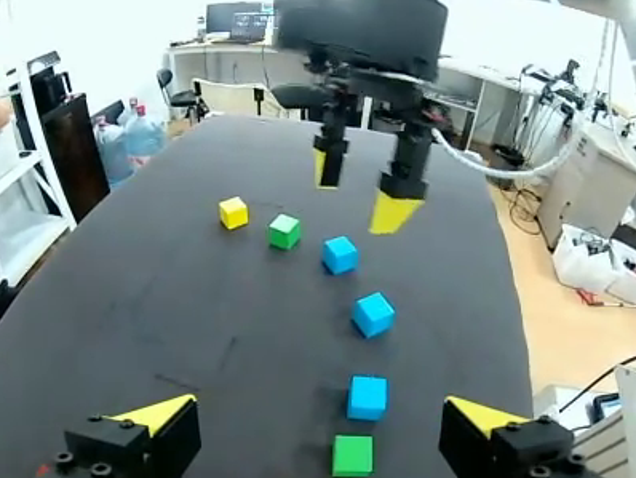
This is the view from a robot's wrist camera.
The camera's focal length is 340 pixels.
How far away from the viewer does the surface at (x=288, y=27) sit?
0.169 metres.
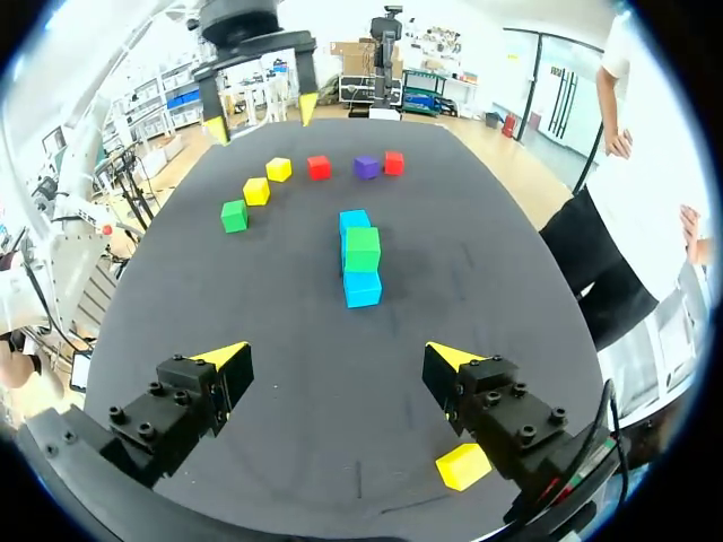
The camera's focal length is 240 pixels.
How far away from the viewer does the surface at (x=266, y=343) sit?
0.204 metres.
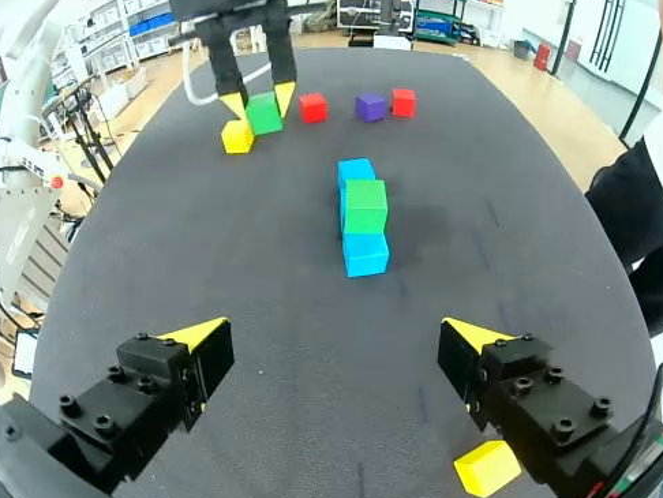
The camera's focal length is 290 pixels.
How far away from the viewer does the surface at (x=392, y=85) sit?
0.432 metres.
